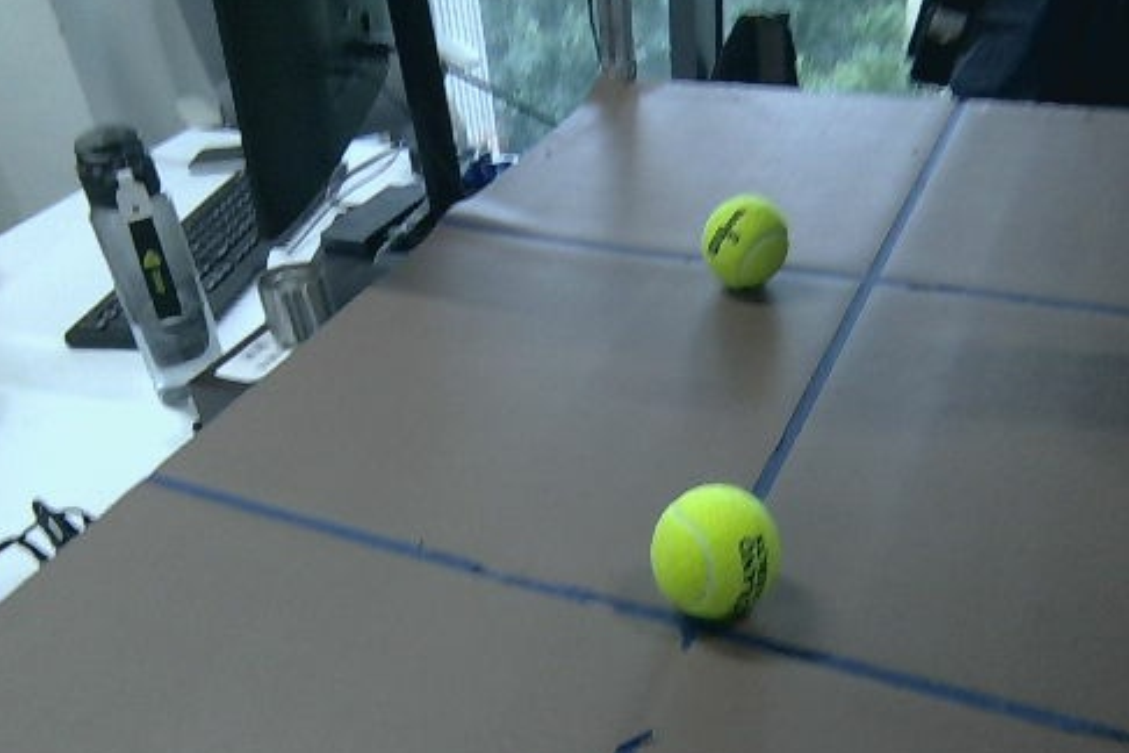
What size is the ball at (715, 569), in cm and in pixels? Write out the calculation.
Real size ≈ 7.2 cm
Endpoints: (715, 484), (715, 619)
Size in the image = 619 - 484 = 135 px
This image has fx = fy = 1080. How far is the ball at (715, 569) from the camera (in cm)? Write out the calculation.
Depth = focal length × real size / size in the image = 1080 × 7.2 / 135 = 57.6 cm
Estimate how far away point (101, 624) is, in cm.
63.1
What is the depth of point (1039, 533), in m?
0.617
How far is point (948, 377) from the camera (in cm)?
74.6
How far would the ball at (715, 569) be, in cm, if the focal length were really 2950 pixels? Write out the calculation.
Depth = focal length × real size / size in the image = 2950 × 7.2 / 135 = 157.3 cm
